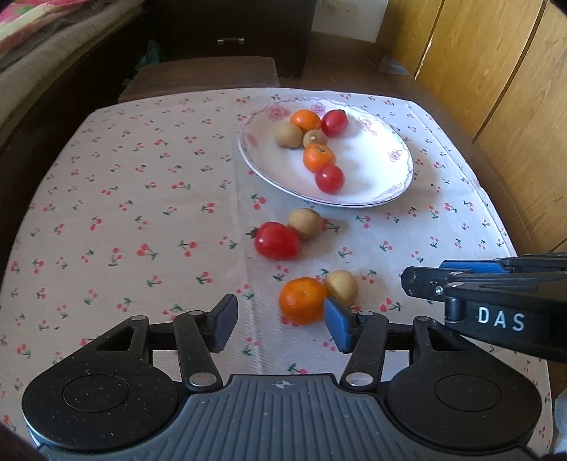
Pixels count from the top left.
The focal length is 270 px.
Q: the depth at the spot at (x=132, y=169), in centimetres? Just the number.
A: 25.2
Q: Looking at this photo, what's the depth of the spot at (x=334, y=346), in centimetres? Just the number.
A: 18.1
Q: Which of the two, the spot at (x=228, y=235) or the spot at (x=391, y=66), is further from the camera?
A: spot at (x=391, y=66)
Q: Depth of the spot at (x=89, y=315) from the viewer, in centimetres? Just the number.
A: 16.4
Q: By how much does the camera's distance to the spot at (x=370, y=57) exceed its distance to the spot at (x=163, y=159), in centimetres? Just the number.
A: 85.9
